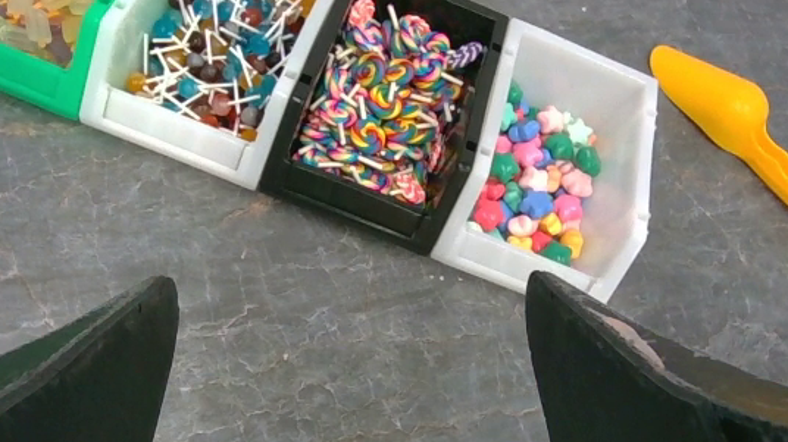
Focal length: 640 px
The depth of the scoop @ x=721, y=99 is 545 mm.
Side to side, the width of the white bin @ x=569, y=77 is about 119 mm.
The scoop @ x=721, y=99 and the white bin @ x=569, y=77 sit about 170 mm from each other.
